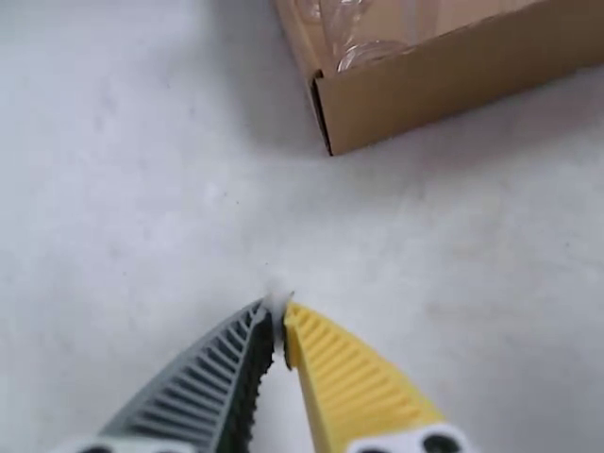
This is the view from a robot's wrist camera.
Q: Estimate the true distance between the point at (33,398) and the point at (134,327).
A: My estimate is 48 mm.
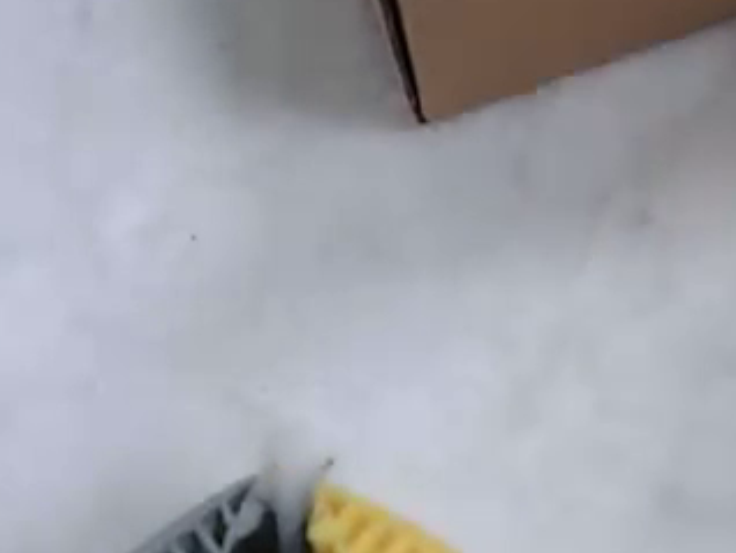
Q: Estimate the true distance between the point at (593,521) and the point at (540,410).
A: My estimate is 19 mm.
